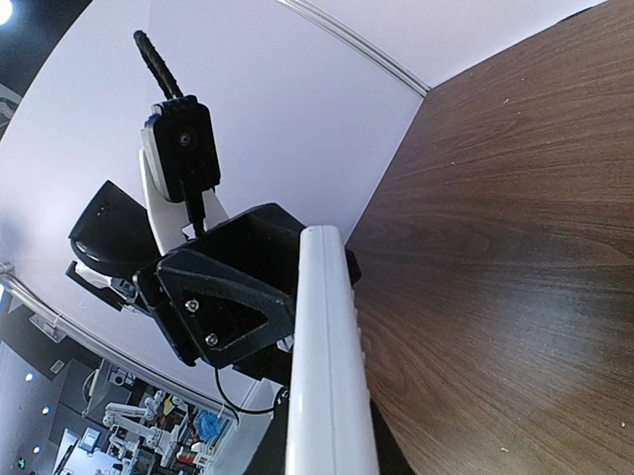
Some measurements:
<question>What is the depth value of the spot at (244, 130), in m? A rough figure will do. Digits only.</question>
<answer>0.76</answer>
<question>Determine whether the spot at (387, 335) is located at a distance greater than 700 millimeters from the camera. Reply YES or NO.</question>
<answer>NO.</answer>
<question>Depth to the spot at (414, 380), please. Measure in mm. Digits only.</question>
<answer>344</answer>
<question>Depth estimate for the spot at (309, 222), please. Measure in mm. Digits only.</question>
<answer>806</answer>
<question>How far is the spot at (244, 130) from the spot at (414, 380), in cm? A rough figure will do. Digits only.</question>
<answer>65</answer>
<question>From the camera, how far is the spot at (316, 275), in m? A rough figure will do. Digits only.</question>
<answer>0.10</answer>
